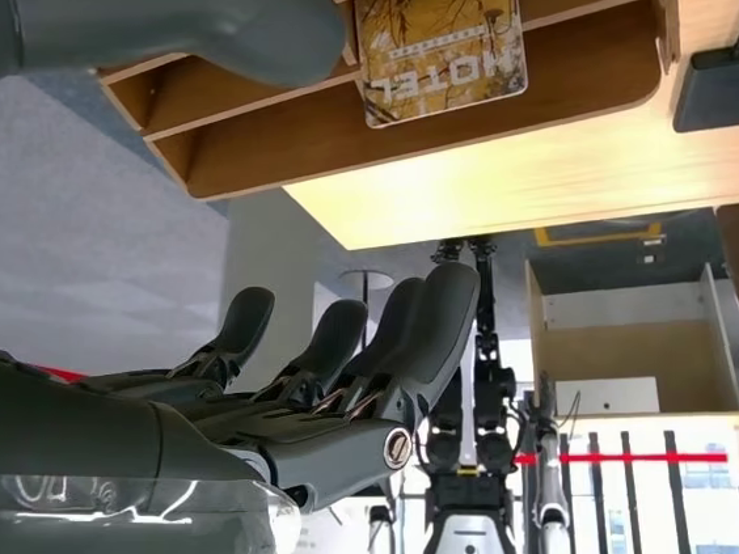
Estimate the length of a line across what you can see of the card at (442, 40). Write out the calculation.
Physical size ≈ 5.1 cm
Endpoints: (361, 60), (520, 22)
Size in pixels = sqrt((520 - 361)^2 + (60 - 22)^2) = 163 px
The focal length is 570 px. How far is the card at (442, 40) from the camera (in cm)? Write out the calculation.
Depth = focal length * physical size / size in pixels = 570 * 5.1 / 163 = 17.8 cm
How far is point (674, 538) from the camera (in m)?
3.247
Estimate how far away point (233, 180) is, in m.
0.227
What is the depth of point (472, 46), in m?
0.169
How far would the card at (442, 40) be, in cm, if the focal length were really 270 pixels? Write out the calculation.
Depth = focal length * physical size / size in pixels = 270 * 5.1 / 163 = 8.4 cm
